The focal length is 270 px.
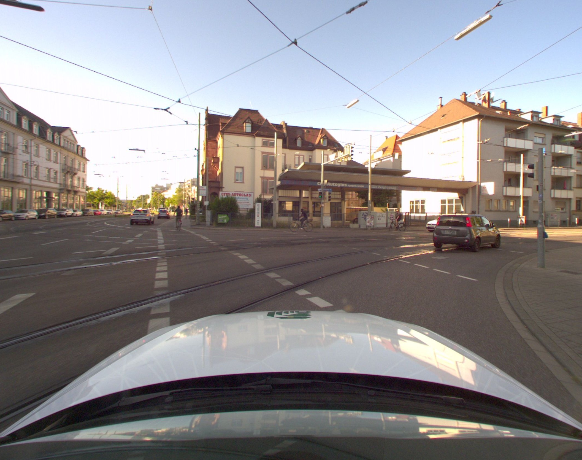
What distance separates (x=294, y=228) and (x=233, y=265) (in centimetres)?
1340

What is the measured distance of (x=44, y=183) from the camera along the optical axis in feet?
154

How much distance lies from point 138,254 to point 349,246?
8131 millimetres

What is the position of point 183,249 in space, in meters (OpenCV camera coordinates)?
(-4.03, 0.71, 9.97)

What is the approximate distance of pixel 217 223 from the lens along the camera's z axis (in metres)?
24.2

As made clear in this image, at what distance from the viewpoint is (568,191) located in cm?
3519

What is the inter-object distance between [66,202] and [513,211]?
255 feet

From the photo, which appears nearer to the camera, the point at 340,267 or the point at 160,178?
the point at 340,267

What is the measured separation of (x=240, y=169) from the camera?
40.9 meters

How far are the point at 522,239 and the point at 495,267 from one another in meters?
11.2

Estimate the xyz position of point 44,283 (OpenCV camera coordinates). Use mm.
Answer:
(-4845, 1036, 5236)

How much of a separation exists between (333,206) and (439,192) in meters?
13.8

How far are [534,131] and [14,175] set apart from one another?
7172 centimetres

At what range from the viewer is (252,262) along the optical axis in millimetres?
7658

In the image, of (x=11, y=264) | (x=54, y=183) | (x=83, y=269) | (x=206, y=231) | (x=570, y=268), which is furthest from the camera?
(x=54, y=183)

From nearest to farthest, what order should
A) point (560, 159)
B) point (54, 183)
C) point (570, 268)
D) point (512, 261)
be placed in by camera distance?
point (570, 268)
point (512, 261)
point (560, 159)
point (54, 183)

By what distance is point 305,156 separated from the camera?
50.1 metres

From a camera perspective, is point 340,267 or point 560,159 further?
point 560,159

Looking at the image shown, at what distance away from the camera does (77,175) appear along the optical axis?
2366 inches

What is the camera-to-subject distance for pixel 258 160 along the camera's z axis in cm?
4115

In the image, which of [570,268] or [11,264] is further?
[570,268]

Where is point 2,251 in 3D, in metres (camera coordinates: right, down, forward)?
(-9.76, 0.70, 8.89)

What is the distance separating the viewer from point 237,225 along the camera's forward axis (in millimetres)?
23548
